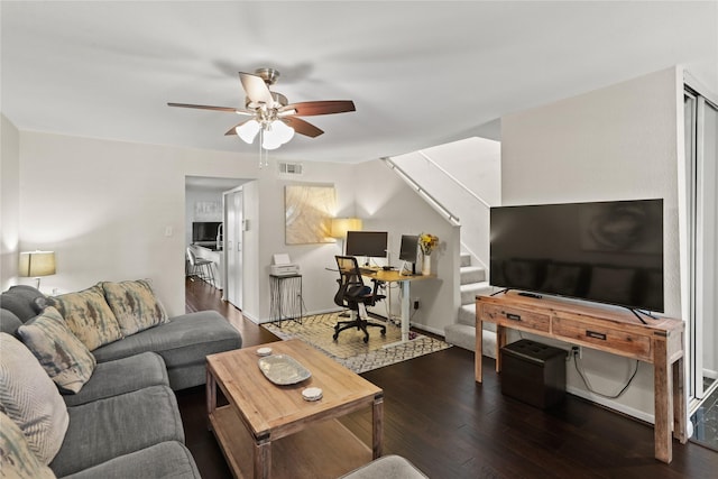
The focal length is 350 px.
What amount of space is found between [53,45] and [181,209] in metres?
2.62

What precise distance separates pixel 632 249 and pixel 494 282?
1096 mm

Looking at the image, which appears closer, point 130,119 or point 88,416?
point 88,416

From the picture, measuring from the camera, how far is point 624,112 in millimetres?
2557

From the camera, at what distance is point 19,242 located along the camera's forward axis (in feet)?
11.6

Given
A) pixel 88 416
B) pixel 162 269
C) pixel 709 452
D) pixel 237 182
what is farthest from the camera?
pixel 237 182

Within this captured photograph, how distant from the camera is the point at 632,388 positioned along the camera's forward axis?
8.38ft

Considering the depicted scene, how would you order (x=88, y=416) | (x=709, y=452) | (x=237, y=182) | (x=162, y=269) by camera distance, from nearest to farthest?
1. (x=88, y=416)
2. (x=709, y=452)
3. (x=162, y=269)
4. (x=237, y=182)

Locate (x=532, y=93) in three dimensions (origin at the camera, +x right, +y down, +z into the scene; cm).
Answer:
(136, -114, 276)

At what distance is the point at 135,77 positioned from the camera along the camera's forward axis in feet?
7.83

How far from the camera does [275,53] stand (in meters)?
2.08

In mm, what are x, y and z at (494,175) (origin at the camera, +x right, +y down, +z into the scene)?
(1958, -926, 5094)

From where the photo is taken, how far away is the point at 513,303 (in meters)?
2.87

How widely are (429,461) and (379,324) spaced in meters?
2.50

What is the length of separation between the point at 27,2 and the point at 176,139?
2.51m

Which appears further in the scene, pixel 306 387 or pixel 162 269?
pixel 162 269

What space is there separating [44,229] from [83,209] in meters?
0.39

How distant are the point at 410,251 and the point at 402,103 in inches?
83.1

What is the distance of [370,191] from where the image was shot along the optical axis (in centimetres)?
560

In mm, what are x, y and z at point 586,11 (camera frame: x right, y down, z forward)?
(1113, -1116, 1724)

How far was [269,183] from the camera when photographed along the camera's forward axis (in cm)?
512

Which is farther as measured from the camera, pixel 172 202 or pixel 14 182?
pixel 172 202

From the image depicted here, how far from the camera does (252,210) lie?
5234 millimetres
